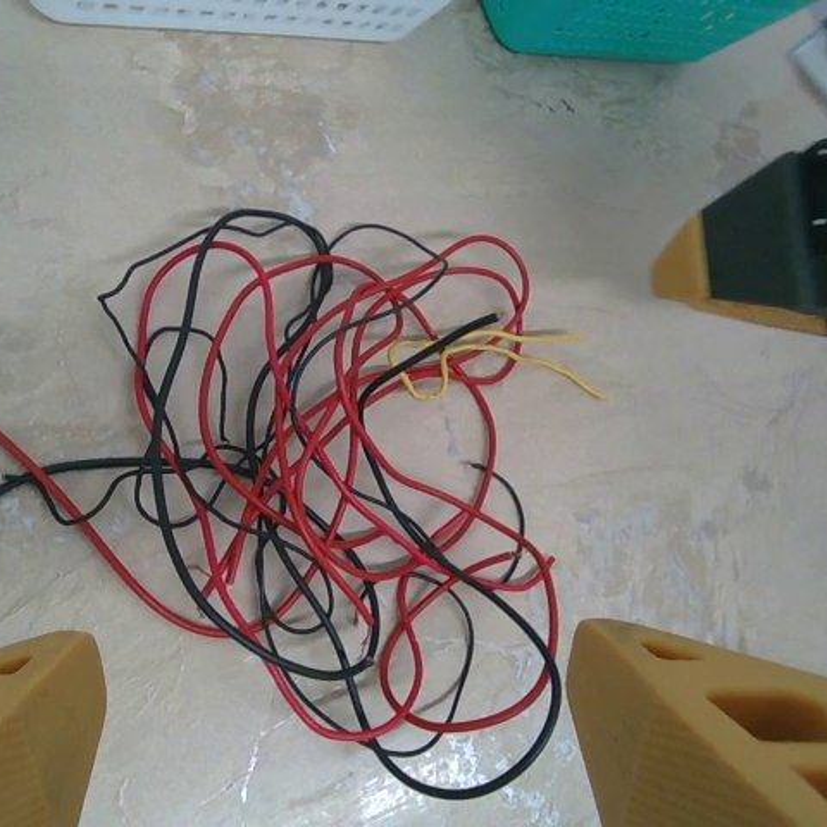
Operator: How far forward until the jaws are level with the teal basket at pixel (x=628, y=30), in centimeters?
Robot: 39.1 cm
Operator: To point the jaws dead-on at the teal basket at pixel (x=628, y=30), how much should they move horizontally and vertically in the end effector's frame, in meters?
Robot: Right 0.179 m, up 0.101 m
